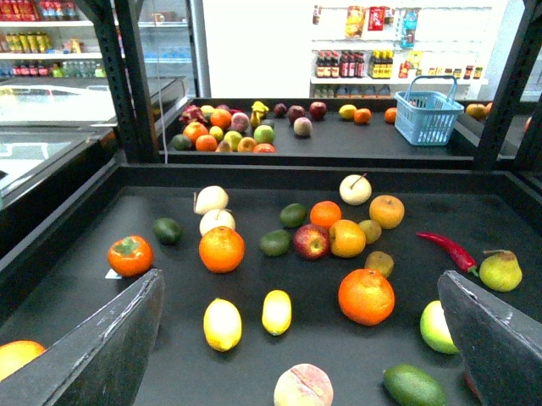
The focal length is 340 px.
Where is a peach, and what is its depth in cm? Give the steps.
Position in the image: (303, 385)
Endpoints: (276, 384), (330, 384)
Apparent size = 330 - 276 = 54 px
Real size ≈ 7.5 cm
Distance from the camera = focal length · real size / apparent size = 340 · 7.5 / 54 = 47.2 cm
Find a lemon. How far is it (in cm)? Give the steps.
Position in the image: (223, 329)
Endpoints: (222, 299), (222, 351)
Apparent size = 351 - 299 = 52 px
Real size ≈ 8.4 cm
Distance from the camera = focal length · real size / apparent size = 340 · 8.4 / 52 = 54.9 cm
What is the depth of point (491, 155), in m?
1.01
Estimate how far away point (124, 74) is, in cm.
92.8
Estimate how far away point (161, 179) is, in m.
1.07
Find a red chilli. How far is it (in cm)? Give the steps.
Position in the image: (458, 253)
Endpoints: (428, 233), (476, 269)
Apparent size = √((476 - 428)² + (269 - 233)²) = 60 px
Real size ≈ 14.2 cm
Distance from the camera = focal length · real size / apparent size = 340 · 14.2 / 60 = 80.5 cm
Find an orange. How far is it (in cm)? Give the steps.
Position in the image: (366, 292)
Endpoints: (345, 277), (386, 317)
Apparent size = √((386 - 345)² + (317 - 277)²) = 57 px
Real size ≈ 9.7 cm
Distance from the camera = focal length · real size / apparent size = 340 · 9.7 / 57 = 57.9 cm
